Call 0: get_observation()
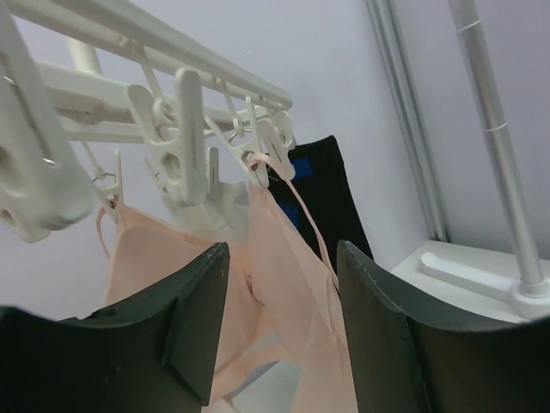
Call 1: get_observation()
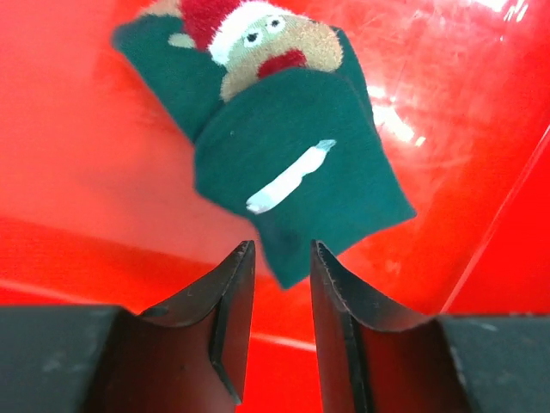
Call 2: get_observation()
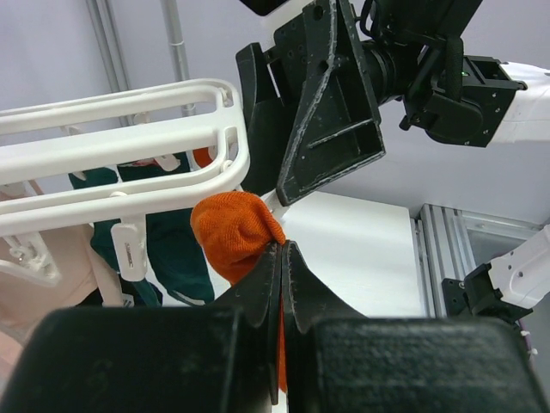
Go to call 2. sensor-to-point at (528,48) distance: 55.9 centimetres
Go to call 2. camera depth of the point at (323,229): 73.8 centimetres
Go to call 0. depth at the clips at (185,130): 12.6 centimetres
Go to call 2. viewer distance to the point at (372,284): 65.0 centimetres
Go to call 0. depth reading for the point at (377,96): 59.1 centimetres
